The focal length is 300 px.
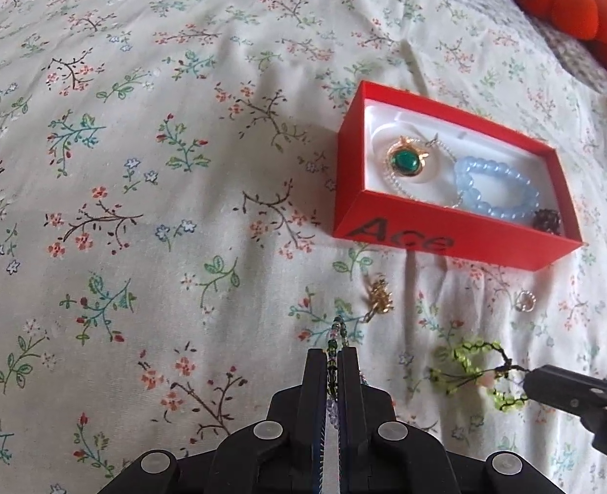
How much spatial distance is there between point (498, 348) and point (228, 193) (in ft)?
0.684

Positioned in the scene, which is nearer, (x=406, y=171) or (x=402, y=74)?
(x=406, y=171)

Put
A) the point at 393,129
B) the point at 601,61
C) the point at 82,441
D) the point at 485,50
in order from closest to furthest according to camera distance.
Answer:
the point at 82,441, the point at 393,129, the point at 485,50, the point at 601,61

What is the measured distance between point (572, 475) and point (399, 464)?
0.853ft

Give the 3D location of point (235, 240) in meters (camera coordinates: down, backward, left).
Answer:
(-0.004, -0.206, 0.040)

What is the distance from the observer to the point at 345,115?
0.274m

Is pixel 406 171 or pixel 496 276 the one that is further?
pixel 496 276

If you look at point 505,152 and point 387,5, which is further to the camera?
point 387,5

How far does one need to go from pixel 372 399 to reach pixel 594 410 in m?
0.118

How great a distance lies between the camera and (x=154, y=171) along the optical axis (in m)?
0.210

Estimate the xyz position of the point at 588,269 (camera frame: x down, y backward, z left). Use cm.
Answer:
(2.0, -27.6, -28.6)

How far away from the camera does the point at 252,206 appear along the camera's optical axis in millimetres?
217

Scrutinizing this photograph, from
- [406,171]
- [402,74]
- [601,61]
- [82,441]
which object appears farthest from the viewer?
[601,61]

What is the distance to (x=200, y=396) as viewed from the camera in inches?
6.56

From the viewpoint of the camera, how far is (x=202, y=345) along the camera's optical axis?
17.9 centimetres

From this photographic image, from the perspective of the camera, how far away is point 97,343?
160 millimetres

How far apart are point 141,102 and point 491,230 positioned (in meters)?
0.258

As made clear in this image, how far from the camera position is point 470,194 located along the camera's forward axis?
0.216 m

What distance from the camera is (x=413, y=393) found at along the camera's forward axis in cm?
19.5

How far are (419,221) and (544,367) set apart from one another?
117mm

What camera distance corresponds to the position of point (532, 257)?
229mm

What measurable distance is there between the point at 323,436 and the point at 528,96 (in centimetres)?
52.2

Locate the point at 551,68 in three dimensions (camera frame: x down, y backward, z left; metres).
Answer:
(-0.290, -0.409, -0.382)
